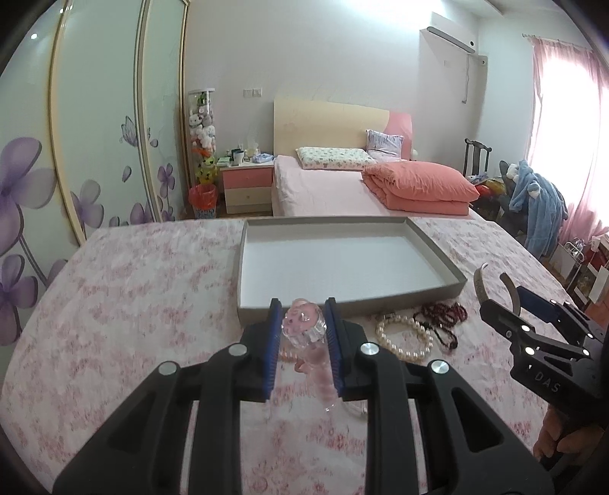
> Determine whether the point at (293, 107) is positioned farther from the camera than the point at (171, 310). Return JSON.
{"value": true}
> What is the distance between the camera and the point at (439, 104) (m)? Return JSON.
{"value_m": 2.04}
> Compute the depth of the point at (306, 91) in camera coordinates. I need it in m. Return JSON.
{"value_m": 1.86}
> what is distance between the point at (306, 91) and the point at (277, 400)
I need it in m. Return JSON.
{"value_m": 2.34}
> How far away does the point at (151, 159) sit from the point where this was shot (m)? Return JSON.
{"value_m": 1.26}
